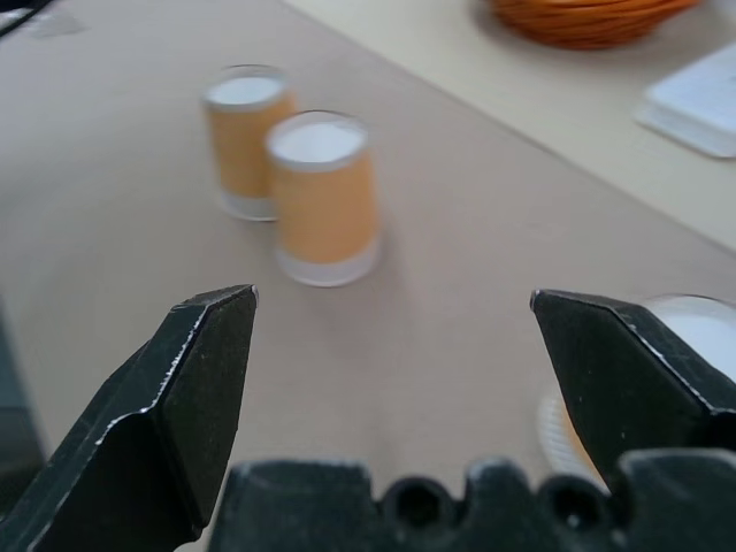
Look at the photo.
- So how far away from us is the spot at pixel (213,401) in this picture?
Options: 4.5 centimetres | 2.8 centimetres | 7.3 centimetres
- 7.3 centimetres
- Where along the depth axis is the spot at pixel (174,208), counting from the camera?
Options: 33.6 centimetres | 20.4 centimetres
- 33.6 centimetres
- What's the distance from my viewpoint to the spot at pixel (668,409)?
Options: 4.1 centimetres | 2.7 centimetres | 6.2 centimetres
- 6.2 centimetres
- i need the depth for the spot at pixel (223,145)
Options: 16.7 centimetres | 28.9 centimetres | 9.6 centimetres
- 28.9 centimetres
